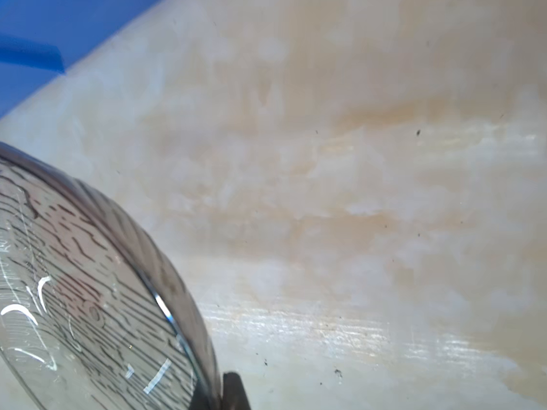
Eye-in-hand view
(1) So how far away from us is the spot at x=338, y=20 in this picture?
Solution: 0.170 meters.
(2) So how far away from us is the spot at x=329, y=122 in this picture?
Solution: 0.180 meters.
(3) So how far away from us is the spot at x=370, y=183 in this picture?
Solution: 0.181 meters.
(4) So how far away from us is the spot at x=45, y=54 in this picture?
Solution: 0.179 meters.
